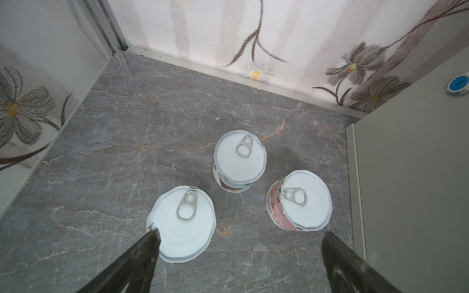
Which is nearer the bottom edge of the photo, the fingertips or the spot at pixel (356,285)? the spot at pixel (356,285)
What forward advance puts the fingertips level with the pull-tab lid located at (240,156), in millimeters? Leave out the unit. 135
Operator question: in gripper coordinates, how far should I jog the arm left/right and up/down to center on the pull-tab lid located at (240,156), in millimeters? 3 to the right, 28 down
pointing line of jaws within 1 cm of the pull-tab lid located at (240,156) no
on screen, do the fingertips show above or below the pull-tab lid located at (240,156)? below
